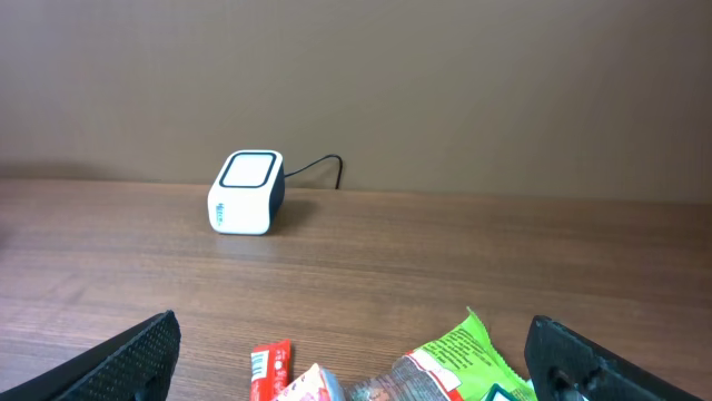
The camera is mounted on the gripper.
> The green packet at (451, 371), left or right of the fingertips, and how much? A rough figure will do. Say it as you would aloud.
seven centimetres to the right
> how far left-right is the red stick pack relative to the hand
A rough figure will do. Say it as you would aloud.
seven centimetres to the left
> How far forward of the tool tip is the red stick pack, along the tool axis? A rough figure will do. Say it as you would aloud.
fifteen centimetres
